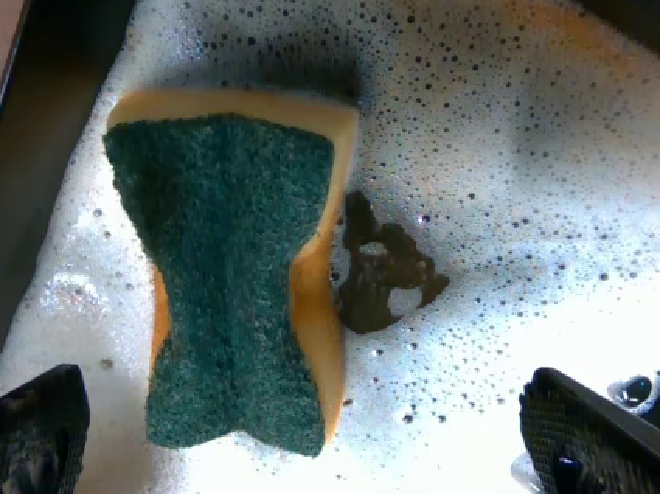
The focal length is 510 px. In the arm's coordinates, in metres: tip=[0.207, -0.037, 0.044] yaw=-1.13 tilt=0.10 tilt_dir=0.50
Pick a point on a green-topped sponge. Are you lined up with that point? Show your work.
Green-topped sponge: at (232, 285)
Spot straight below the gripper: (301, 323)
Gap right in the image: about -0.015 m
Gap up in the image: about 0.010 m
Image right, in the arm's axes = (cos(yaw), sin(yaw)) = (cos(-1.13), sin(-1.13)) = (0.427, -0.904)
Image up, in the arm's axes = (-sin(yaw), cos(yaw)) = (0.904, 0.427)
Move = gap right * image right + gap up * image up = -0.015 * (0.427, -0.904) + 0.010 * (0.904, 0.427) = (0.003, 0.018) m
Goal = tip + move = (0.207, -0.037) + (0.003, 0.018) = (0.210, -0.019) m
Length of the move = sqrt(0.003^2 + 0.018^2) = 0.018 m
Lined up (within 0.02 m)? 0.018 < 0.02, so yes
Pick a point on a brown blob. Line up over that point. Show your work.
Brown blob: at (382, 280)
Spot straight below the gripper: (301, 323)
Gap right in the image: about 0.023 m
Gap up in the image: about -0.002 m
Image right, in the arm's axes = (cos(yaw), sin(yaw)) = (cos(-1.13), sin(-1.13)) = (0.427, -0.904)
Image up, in the arm's axes = (-sin(yaw), cos(yaw)) = (0.904, 0.427)
Move = gap right * image right + gap up * image up = 0.023 * (0.427, -0.904) + (-0.002) * (0.904, 0.427) = (0.008, -0.022) m
Goal = tip + move = (0.207, -0.037) + (0.008, -0.022) = (0.215, -0.059) m
Length of the move = sqrt(0.008^2 + (-0.022)^2) = 0.023 m
Lined up already (within 0.02 m)? 0.023 >= 0.02, so no
